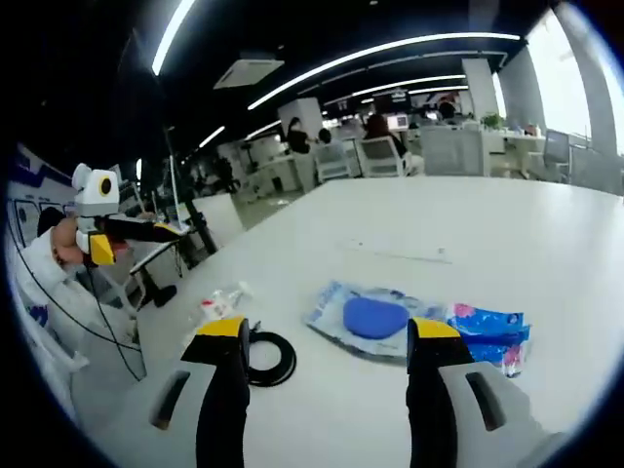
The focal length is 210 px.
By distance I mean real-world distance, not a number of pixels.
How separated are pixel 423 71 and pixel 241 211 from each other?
5.792m

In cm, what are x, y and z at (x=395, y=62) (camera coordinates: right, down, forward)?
(175.1, -399.2, 361.0)

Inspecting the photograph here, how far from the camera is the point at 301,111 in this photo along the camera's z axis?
17.029ft

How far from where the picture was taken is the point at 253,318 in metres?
0.363

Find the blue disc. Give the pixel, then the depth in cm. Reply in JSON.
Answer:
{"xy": [374, 317], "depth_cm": 28.5}

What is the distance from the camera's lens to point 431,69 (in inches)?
145.16

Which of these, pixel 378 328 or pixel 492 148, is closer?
pixel 378 328

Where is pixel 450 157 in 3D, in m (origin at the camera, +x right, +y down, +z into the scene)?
(0.925, -0.503, 1.230)

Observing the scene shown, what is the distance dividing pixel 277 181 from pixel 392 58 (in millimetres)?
4182

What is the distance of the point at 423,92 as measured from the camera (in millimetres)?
4351

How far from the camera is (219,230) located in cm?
193.5

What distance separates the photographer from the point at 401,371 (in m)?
0.203

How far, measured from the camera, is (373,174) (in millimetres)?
2453

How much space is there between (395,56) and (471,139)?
406.8 centimetres

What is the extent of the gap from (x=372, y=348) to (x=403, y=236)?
31.6cm

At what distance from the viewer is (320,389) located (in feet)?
0.687

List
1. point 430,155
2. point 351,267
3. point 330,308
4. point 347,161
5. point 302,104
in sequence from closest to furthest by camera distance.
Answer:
1. point 330,308
2. point 351,267
3. point 430,155
4. point 347,161
5. point 302,104

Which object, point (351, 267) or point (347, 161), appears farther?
point (347, 161)
